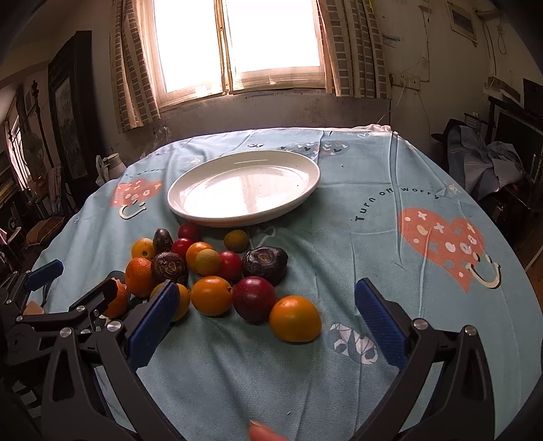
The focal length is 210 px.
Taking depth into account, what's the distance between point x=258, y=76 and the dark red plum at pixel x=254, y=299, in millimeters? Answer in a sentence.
The vector from point x=258, y=76 to the dark red plum at pixel x=254, y=299 has a length of 1150 millimetres.

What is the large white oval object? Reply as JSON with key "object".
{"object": "dish"}

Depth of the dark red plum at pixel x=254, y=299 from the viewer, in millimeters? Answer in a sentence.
Looking through the camera, the dark red plum at pixel x=254, y=299 is about 160 millimetres away.

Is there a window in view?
Yes, behind the table.

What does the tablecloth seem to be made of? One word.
Fabric

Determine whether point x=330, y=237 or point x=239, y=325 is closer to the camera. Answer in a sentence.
Between point x=330, y=237 and point x=239, y=325, the one that comes first in depth is point x=239, y=325.

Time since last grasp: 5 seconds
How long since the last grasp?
5 seconds

